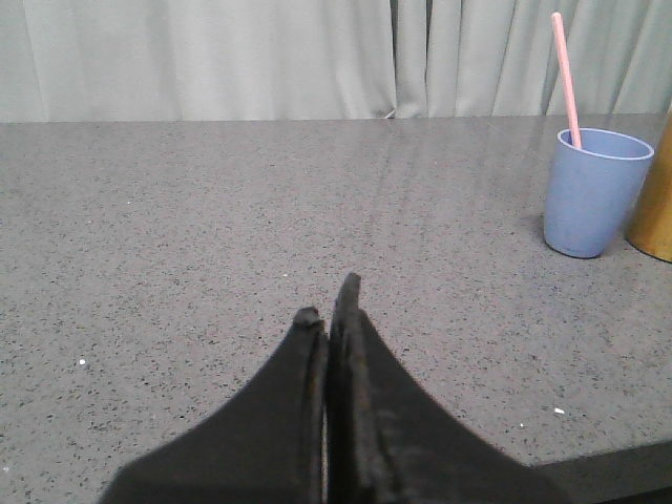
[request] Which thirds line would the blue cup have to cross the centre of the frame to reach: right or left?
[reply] left
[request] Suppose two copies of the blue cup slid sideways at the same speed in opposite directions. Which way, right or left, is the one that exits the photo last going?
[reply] left
